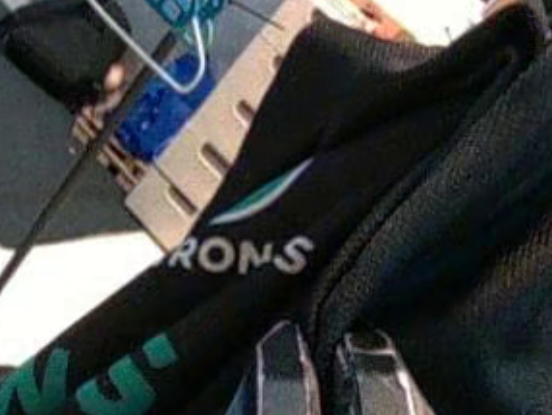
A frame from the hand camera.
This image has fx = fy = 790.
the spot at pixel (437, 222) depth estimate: 120 mm.
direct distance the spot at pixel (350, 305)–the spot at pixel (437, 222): 23 mm.
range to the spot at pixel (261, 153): 161 mm.
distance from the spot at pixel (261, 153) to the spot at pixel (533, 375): 69 mm.
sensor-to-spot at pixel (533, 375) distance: 120 mm.
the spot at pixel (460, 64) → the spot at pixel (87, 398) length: 87 mm.
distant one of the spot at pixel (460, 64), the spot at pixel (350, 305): The spot at pixel (460, 64).
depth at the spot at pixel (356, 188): 132 mm.
